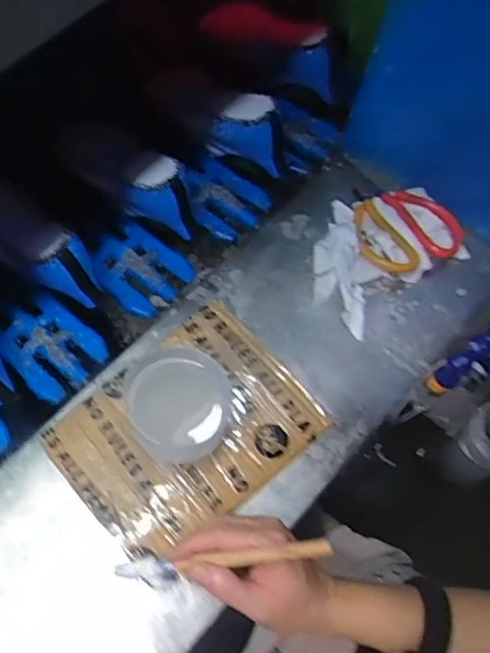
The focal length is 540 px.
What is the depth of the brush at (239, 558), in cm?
41.6
